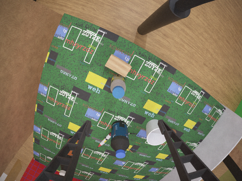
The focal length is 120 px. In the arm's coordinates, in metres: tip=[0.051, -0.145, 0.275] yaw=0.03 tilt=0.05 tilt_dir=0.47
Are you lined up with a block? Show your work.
Block: pixel (118, 65)
Where the gripper would land: (118, 72)
Error right in the picture ~ -0.002 m
Error up in the picture ~ 0.029 m
Picture right, in the arm's axes = (cos(yaw), sin(yaw)) = (cos(0.03), sin(0.03)) = (1.000, 0.030)
Picture up, in the arm's axes = (-sin(yaw), cos(yaw)) = (-0.030, 1.000)
Move = error right * picture right + error up * picture up = -0.002 * (1.000, 0.030) + 0.029 * (-0.030, 1.000) = (-0.003, 0.029) m
New position = tip + move = (0.051, -0.145) + (-0.003, 0.029) = (0.048, -0.116) m
Length of the move = sqrt((-0.003)**2 + 0.029**2) = 0.029 m
Lined up (within 0.02 m)? 0.029 >= 0.02, so no
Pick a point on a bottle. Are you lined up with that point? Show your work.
Bottle: pixel (118, 86)
Where the gripper would land: (118, 72)
Error right in the picture ~ -0.004 m
Error up in the picture ~ -0.013 m
Picture right, in the arm's axes = (cos(yaw), sin(yaw)) = (cos(0.03), sin(0.03)) = (1.000, 0.030)
Picture up, in the arm's axes = (-sin(yaw), cos(yaw)) = (-0.030, 1.000)
Move = error right * picture right + error up * picture up = -0.004 * (1.000, 0.030) + (-0.013) * (-0.030, 1.000) = (-0.004, -0.013) m
New position = tip + move = (0.051, -0.145) + (-0.004, -0.013) = (0.047, -0.158) m
Length of the move = sqrt((-0.004)**2 + (-0.013)**2) = 0.014 m
Lined up (within 0.02 m)? 0.014 < 0.02, so yes
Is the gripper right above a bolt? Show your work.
Bolt: pixel (132, 133)
Where the gripper would land: (118, 72)
Error right in the picture ~ 0.050 m
Error up in the picture ~ -0.263 m
Picture right, in the arm's axes = (cos(yaw), sin(yaw)) = (cos(0.03), sin(0.03)) = (1.000, 0.030)
Picture up, in the arm's axes = (-sin(yaw), cos(yaw)) = (-0.030, 1.000)
Move = error right * picture right + error up * picture up = 0.050 * (1.000, 0.030) + (-0.263) * (-0.030, 1.000) = (0.058, -0.262) m
New position = tip + move = (0.051, -0.145) + (0.058, -0.262) = (0.109, -0.407) m
Length of the move = sqrt(0.058**2 + (-0.262)**2) = 0.268 m
Lined up (within 0.02 m)? 0.268 >= 0.02, so no
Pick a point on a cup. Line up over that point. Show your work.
Cup: pixel (154, 135)
Where the gripper would land: (118, 72)
Error right in the picture ~ 0.145 m
Error up in the picture ~ -0.263 m
Picture right, in the arm's axes = (cos(yaw), sin(yaw)) = (cos(0.03), sin(0.03)) = (1.000, 0.030)
Picture up, in the arm's axes = (-sin(yaw), cos(yaw)) = (-0.030, 1.000)
Move = error right * picture right + error up * picture up = 0.145 * (1.000, 0.030) + (-0.263) * (-0.030, 1.000) = (0.153, -0.259) m
New position = tip + move = (0.051, -0.145) + (0.153, -0.259) = (0.204, -0.404) m
Length of the move = sqrt(0.153**2 + (-0.259)**2) = 0.301 m
Lined up before moving (within 0.02 m)? 0.301 >= 0.02, so no
